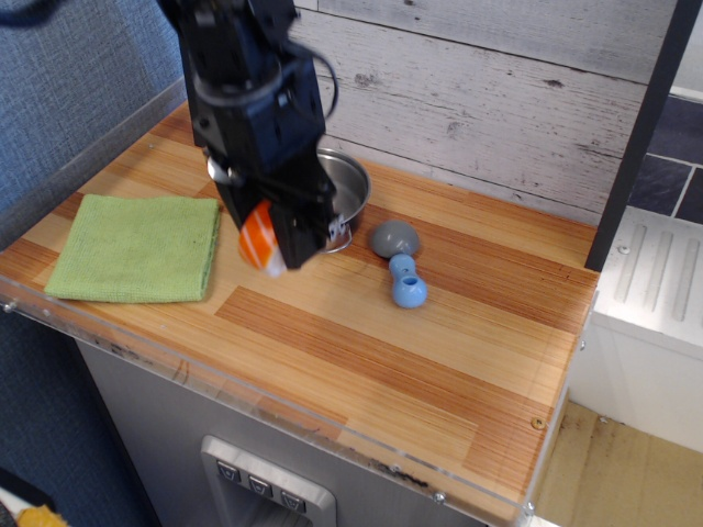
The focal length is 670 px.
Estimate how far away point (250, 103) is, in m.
0.292
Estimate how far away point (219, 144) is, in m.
0.342
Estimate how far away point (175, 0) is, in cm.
28.1
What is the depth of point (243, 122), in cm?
30.2
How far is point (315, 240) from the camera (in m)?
0.367
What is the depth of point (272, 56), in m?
0.303
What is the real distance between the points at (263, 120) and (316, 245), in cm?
8.7
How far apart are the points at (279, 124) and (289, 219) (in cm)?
4.5
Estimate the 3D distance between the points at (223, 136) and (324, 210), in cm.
6.2
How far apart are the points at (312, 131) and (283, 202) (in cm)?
4.0
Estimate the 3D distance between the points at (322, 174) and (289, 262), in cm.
6.5
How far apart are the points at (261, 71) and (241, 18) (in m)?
0.029
